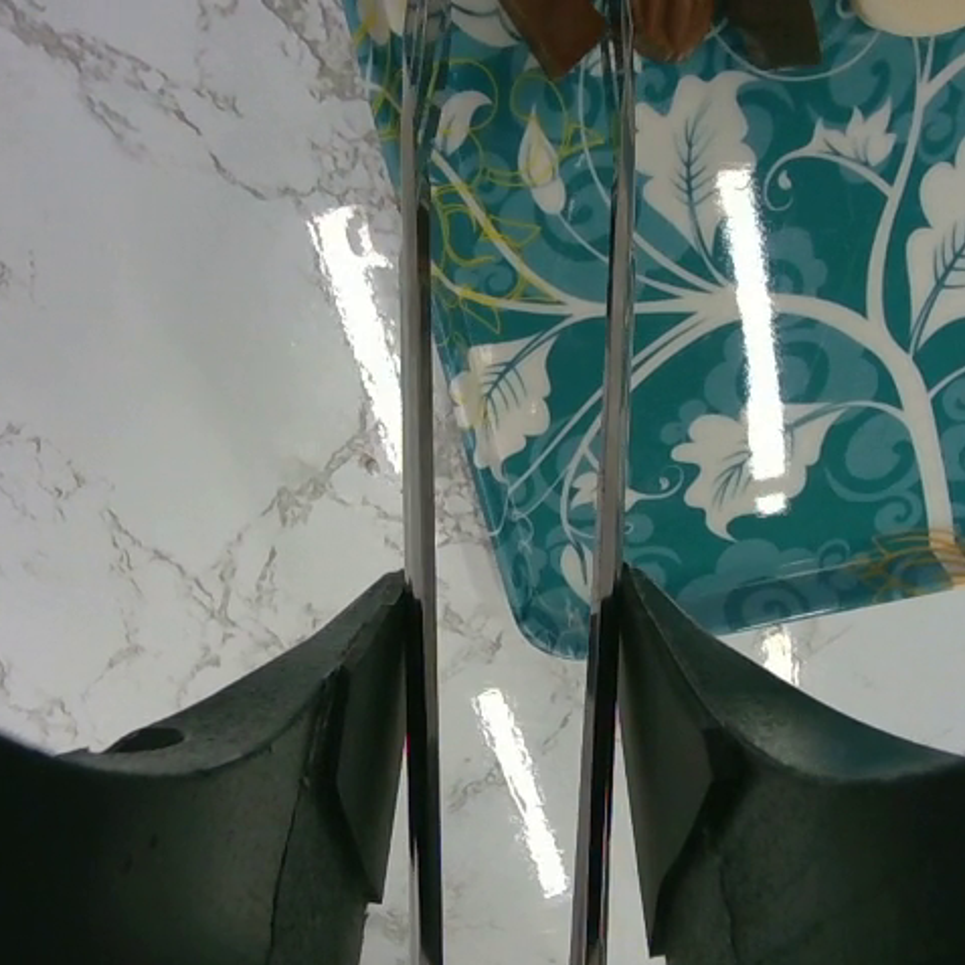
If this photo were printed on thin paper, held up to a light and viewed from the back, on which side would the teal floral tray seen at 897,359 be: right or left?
left
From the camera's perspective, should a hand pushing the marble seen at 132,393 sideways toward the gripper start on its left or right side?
left
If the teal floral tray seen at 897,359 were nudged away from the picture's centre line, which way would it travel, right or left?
right
